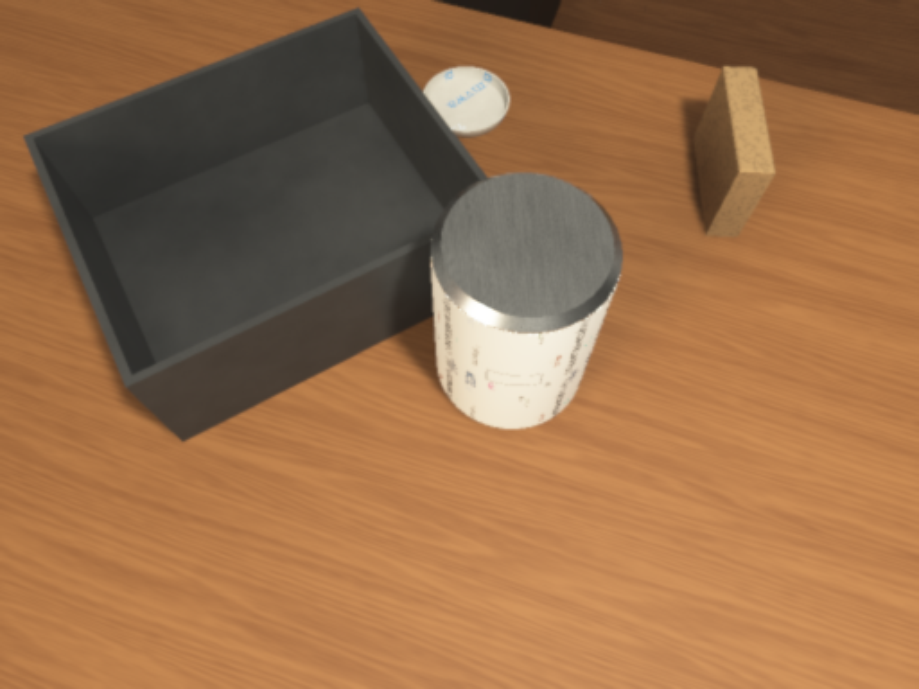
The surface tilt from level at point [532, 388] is 90 deg.
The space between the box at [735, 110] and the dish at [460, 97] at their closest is 4.5 in.
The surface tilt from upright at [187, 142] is 0 deg.
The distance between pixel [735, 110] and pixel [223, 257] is 11.2 in.
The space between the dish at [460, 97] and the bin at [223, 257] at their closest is 0.8 in.
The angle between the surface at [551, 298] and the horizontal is 0 deg.
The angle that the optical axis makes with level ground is 63 deg.
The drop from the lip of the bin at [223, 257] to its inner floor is 2.5 in.
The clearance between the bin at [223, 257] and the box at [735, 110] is 4.7 in.
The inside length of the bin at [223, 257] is 6.9 in.
